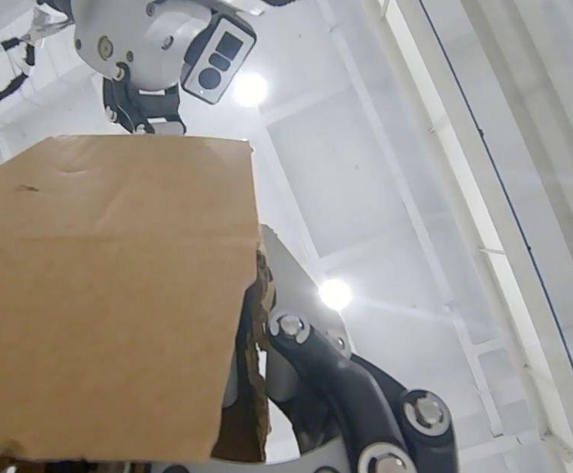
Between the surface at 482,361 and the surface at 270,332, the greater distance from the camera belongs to the surface at 482,361.
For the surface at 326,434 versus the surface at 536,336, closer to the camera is the surface at 326,434.
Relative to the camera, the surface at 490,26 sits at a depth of 430 cm.
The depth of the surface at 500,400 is 451 cm.
